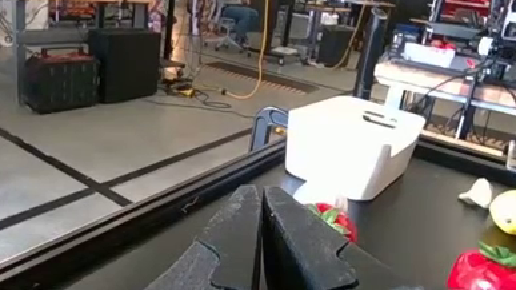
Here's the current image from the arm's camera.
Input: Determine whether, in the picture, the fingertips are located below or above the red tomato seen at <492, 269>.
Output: In the picture, the fingertips are above the red tomato seen at <492, 269>.
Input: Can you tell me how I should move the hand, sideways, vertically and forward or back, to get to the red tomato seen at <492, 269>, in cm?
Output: Estimate: 19.4cm right, 15.3cm down and 17.5cm forward.
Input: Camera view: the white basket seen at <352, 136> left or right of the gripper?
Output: Confirmed: right.
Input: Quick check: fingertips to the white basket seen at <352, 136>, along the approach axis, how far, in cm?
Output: It's 39.5cm.
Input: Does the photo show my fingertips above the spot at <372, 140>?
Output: No.
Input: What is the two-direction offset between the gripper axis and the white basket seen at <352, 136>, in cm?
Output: Move the gripper 14.4cm right and 12.8cm down.
